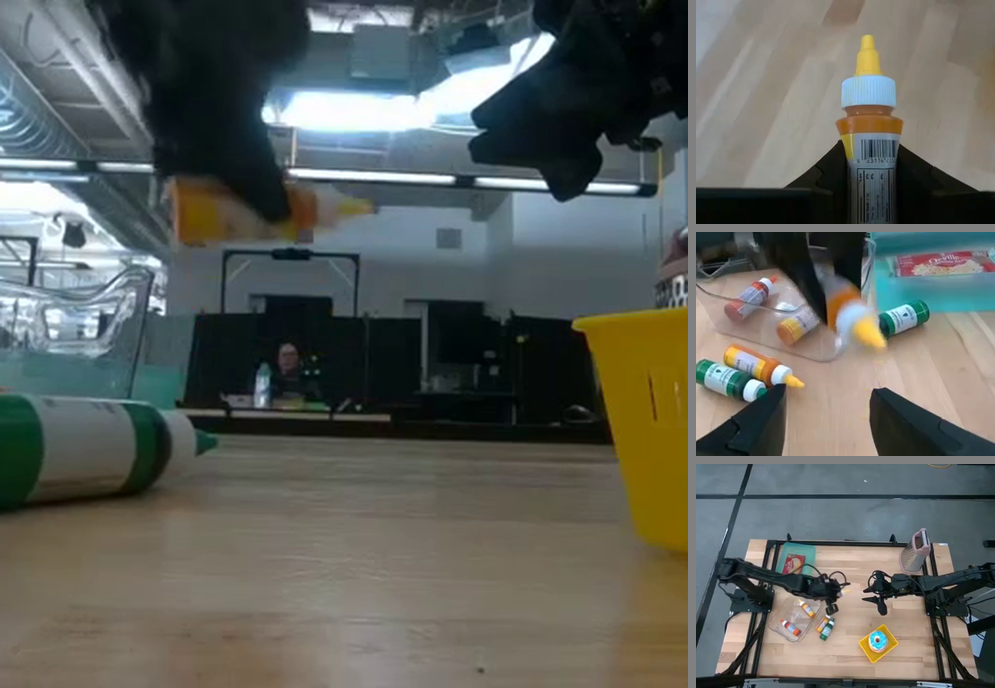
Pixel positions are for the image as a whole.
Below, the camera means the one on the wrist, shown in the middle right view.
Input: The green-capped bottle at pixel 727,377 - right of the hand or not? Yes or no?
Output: No.
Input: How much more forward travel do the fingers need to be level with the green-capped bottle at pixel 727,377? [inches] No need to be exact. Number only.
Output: 8
